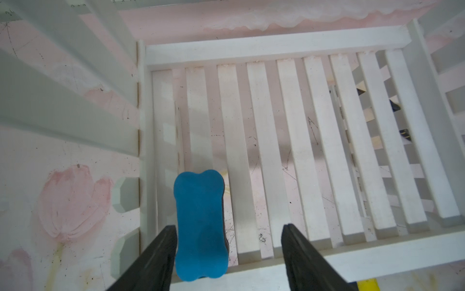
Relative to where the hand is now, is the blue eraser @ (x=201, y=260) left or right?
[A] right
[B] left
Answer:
B
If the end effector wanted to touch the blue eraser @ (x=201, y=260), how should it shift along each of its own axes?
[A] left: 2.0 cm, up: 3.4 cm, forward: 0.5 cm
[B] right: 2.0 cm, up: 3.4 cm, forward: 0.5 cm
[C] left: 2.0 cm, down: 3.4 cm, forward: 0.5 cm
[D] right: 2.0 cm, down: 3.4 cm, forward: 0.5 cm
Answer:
C
